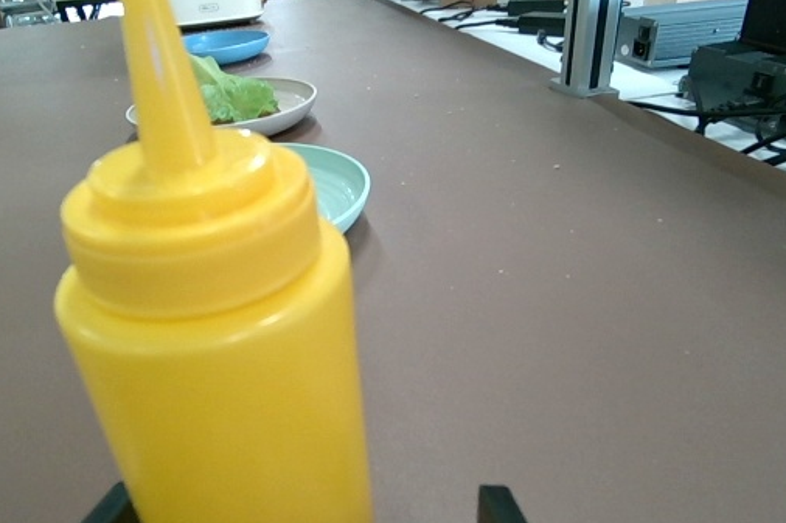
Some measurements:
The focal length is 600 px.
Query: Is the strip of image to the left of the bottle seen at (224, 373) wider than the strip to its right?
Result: no
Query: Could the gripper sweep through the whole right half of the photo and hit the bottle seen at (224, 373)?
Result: no
